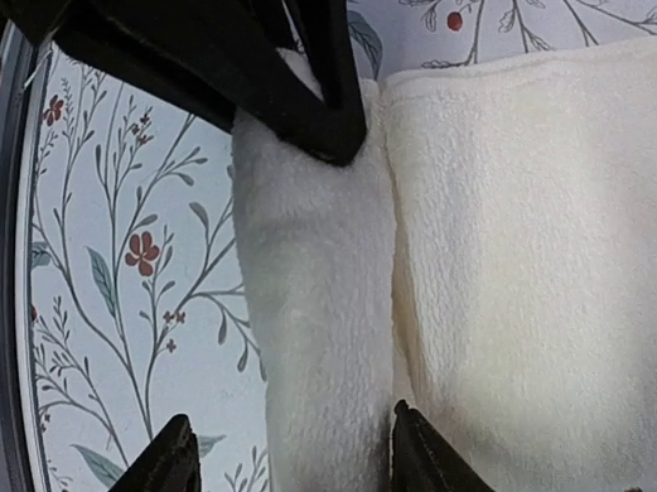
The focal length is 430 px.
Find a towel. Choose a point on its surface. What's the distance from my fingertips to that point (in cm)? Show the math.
Where the fingertips would meet: pixel (295, 432), depth: about 9.3 cm
Towel: pixel (314, 222), depth: about 10.1 cm
Forward = object depth - fingertip depth = 10.1 - 9.3 = 0.8 cm
Right of the fingertips: about 0.4 cm
Down from the fingertips: about -5.0 cm
Straight-line distance = sqrt(forward^2 + right^2 + down^2) = sqrt(0.8^2 + 0.4^2 + (-5.0)^2) = 5.1 cm
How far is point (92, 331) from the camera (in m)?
0.15
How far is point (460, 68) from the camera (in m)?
0.13
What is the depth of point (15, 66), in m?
0.21
